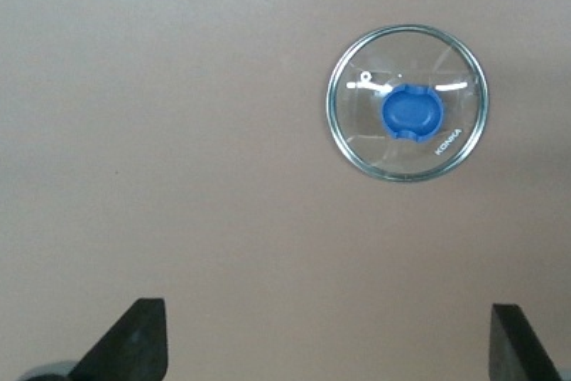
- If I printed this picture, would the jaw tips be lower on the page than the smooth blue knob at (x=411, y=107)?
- Yes
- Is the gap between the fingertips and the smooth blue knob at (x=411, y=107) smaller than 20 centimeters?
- No
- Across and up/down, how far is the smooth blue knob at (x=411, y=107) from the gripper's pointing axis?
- 5.6 centimeters to the right, 4.8 centimeters up
